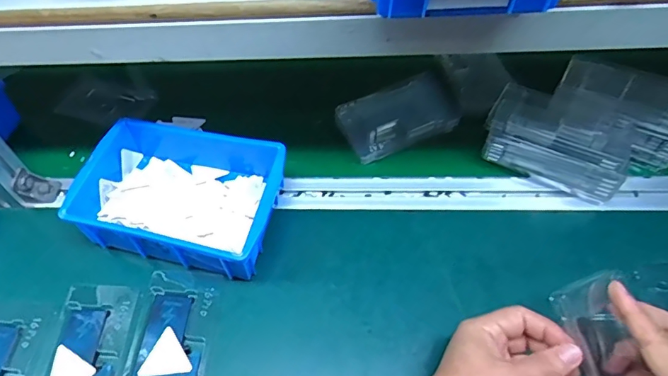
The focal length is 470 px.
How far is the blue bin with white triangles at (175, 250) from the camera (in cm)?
49.3
